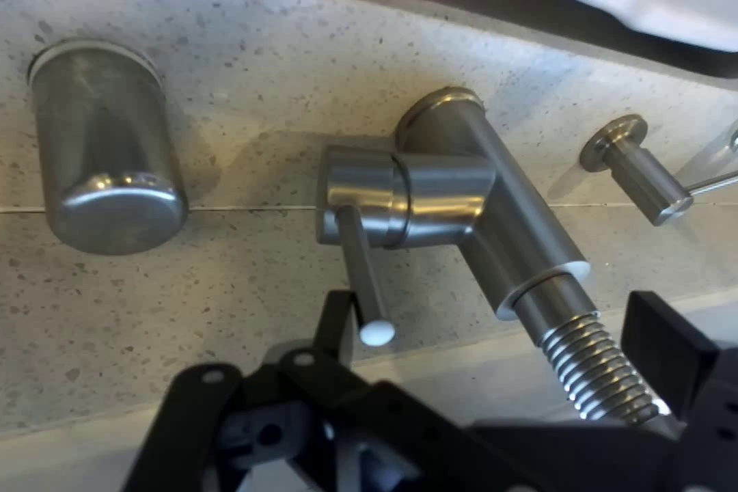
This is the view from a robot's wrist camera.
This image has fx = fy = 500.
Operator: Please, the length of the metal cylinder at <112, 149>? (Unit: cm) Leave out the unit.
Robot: 7.7
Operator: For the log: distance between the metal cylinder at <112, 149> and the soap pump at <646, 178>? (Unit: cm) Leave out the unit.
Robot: 31.9
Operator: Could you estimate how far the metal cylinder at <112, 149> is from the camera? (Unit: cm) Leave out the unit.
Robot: 16.0
